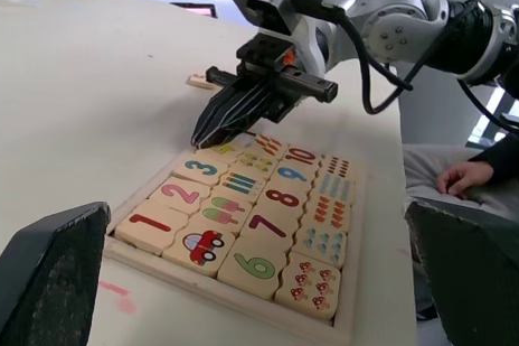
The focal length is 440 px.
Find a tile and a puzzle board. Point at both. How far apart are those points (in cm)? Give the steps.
Tile: at (151, 227), depth ≈ 22.3 cm
Puzzle board: at (251, 222), depth ≈ 24.7 cm
Gap in the image plane ≈ 5.2 cm
Depth gap = 24.7 − 22.3 = 2.4 cm
Total distance = √(gap in the image plane² + depth gap²) = √(5.2² + 2.4²) = 5.7 cm
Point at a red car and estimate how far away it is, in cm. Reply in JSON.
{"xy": [200, 244], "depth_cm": 22.0}
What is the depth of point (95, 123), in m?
0.320
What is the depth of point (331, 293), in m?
0.209
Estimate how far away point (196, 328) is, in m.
0.177
